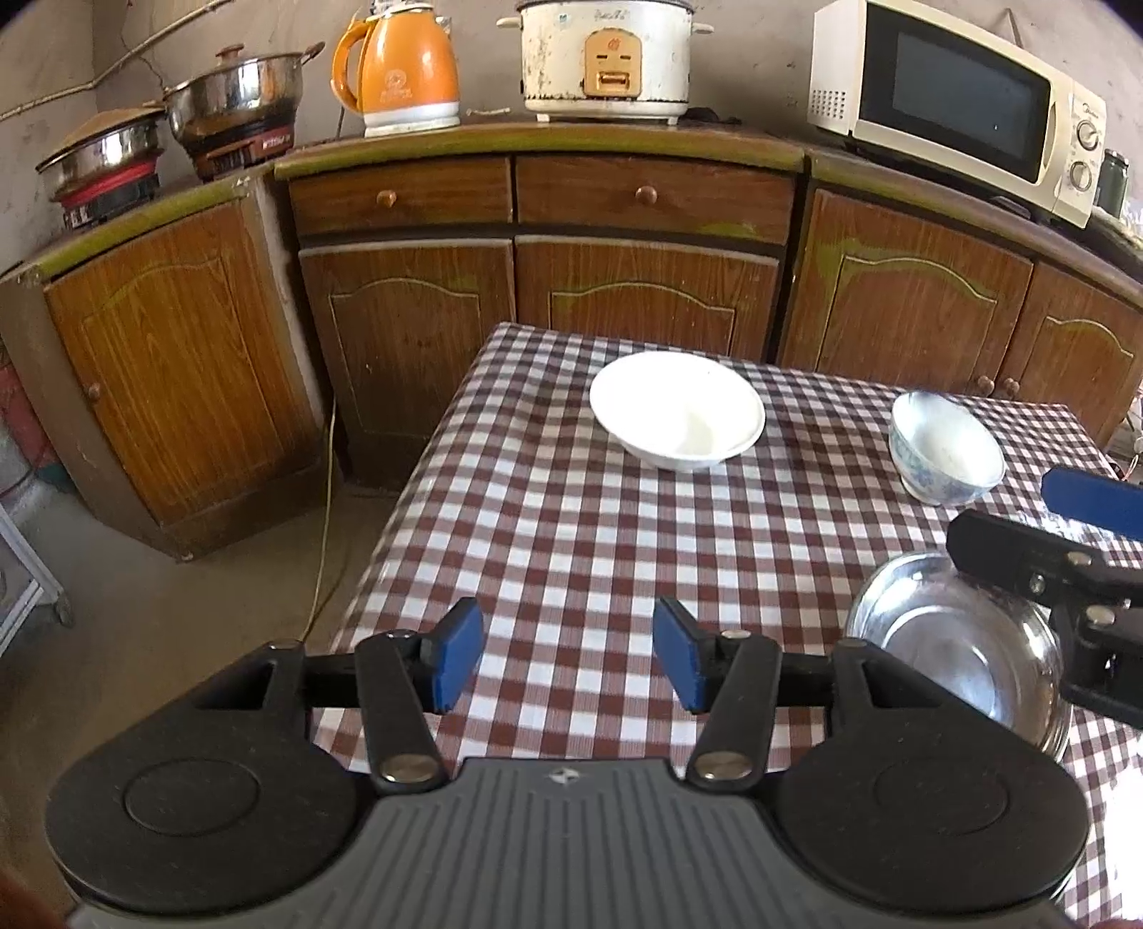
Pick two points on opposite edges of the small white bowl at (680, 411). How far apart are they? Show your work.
Physical size ≈ 14.9 cm
Edges: (590, 395), (763, 427)
Size in the image = √((763 - 590)² + (427 - 395)²) = 176 px
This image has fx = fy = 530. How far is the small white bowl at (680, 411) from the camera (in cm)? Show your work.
Distance = focal length · physical size / size in the image = 530 · 14.9 / 176 = 44.9 cm
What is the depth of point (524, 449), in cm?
46.8
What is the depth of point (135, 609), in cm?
81.4
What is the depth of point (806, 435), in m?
0.491
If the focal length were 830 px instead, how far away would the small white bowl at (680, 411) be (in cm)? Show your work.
Distance = focal length · physical size / size in the image = 830 · 14.9 / 176 = 70.3 cm
